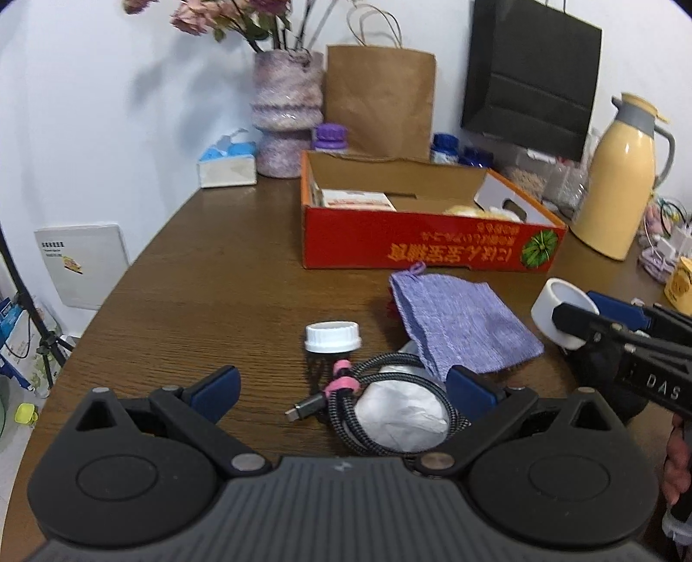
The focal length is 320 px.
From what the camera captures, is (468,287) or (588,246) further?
(588,246)

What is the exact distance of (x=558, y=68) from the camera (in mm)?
410

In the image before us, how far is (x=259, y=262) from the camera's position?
1.119 feet

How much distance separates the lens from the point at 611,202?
16.06 inches

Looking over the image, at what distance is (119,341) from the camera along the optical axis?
232 mm

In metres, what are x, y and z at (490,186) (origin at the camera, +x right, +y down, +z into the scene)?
(0.254, -0.177, 0.503)

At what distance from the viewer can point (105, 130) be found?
557mm

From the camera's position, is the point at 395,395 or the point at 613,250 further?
the point at 613,250

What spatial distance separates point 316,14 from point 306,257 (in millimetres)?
517

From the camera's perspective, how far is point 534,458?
2.10 inches

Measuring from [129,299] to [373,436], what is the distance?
0.873 feet

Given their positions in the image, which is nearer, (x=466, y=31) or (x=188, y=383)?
(x=188, y=383)

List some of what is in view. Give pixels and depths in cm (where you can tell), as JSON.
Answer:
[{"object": "coiled cable", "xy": [389, 402]}, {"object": "wooden table", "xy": [208, 277], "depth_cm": 31.4}, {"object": "white cup", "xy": [546, 305], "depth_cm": 18.4}]

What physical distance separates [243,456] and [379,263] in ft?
0.948

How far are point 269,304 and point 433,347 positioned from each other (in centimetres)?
15.2

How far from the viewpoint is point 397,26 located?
47.3 centimetres

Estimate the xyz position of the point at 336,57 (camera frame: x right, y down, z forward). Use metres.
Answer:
(-0.015, -0.421, 0.481)

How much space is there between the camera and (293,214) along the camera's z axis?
0.437 meters
